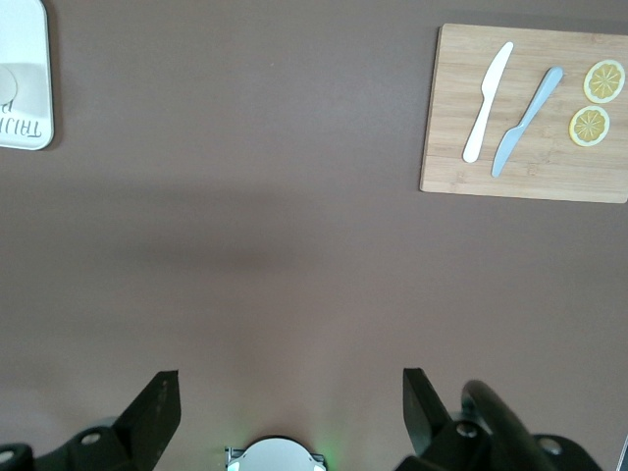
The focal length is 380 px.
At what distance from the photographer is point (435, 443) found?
0.329ft

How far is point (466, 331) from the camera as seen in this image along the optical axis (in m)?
0.666

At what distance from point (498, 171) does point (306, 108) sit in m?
0.312

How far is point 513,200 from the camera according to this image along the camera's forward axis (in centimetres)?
60.9

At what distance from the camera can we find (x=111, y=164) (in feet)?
1.920

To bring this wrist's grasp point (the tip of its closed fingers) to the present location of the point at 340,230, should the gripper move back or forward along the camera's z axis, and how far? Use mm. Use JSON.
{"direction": "forward", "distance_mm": 453}

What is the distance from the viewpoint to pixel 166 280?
634 mm

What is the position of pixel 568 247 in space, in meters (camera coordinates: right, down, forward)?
(0.423, 0.018, 0.630)

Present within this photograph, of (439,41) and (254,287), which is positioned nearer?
(439,41)

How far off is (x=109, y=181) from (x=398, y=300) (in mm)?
509

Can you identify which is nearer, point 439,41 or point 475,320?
point 439,41

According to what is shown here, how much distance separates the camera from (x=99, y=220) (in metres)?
0.607

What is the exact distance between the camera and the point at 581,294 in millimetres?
652

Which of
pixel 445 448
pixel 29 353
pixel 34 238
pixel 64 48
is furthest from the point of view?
pixel 29 353

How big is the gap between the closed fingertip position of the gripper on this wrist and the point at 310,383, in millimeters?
563

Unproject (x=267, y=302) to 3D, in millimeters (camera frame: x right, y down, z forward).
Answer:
(-83, 112, 647)

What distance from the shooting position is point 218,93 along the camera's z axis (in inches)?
22.14

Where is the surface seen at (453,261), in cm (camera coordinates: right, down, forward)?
(23.0, 4.1, 63.3)

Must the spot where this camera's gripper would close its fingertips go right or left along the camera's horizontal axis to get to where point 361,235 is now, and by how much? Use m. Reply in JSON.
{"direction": "right", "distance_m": 0.085}

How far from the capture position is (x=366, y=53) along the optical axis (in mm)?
552

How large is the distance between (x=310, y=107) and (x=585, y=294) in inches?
22.26

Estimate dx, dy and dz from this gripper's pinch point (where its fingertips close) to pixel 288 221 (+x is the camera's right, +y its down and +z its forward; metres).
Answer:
(-0.033, -0.085, 0.449)

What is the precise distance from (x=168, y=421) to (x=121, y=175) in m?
0.542

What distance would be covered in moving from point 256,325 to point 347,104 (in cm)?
39.3

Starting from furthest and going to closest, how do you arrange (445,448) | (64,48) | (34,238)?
(34,238) > (64,48) > (445,448)

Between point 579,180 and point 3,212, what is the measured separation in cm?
91.8
